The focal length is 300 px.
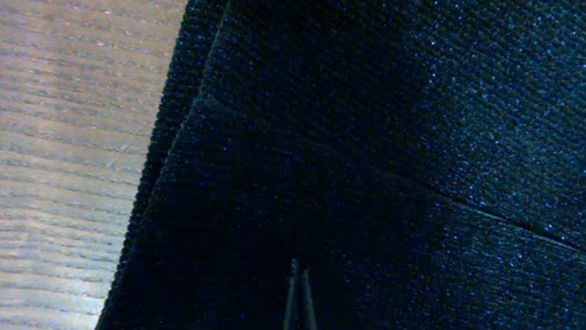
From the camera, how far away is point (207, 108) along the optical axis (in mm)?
88

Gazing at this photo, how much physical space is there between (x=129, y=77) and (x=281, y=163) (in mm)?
53

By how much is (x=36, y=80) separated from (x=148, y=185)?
0.146 ft

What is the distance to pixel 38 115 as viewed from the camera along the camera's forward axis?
0.286ft

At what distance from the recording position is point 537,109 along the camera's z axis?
0.335 ft

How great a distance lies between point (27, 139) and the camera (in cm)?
8.7

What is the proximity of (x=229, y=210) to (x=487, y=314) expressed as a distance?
0.102 m

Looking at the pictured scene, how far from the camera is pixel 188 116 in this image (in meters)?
0.088

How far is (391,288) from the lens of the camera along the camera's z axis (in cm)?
10.2

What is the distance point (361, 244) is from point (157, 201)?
0.215 feet

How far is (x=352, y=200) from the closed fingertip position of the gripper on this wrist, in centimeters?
3.0

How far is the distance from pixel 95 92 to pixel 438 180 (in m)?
0.112

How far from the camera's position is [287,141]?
0.301 ft

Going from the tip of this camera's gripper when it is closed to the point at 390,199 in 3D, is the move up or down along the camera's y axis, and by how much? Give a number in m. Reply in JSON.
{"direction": "up", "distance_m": 0.023}

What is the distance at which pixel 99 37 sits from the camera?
8.8 centimetres

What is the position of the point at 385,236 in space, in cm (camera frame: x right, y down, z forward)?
(3.0, 2.3, 9.9)

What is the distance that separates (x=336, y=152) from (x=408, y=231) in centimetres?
3.7

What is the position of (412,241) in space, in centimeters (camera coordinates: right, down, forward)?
(4.0, 2.6, 10.1)

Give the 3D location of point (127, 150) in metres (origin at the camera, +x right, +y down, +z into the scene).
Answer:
(-0.051, -0.005, 0.091)

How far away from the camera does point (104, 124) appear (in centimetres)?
8.9

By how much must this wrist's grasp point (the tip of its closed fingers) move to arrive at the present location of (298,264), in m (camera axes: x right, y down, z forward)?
(0.002, -0.002, 0.001)

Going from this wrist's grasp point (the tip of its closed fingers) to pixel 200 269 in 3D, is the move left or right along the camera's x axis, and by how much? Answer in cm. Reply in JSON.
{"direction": "left", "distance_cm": 2.8}
